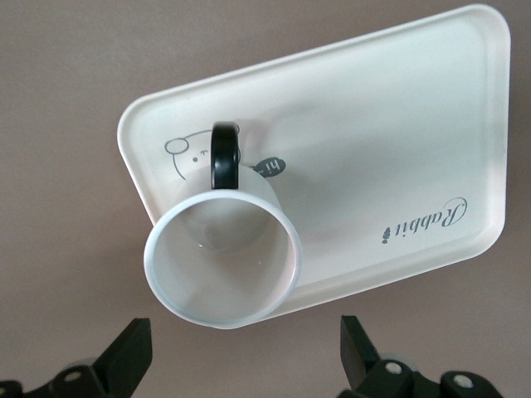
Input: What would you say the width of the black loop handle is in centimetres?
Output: 1.6 centimetres.
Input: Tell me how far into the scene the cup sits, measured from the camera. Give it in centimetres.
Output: 28.2 centimetres.
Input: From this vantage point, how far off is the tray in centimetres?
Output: 26.5 centimetres.
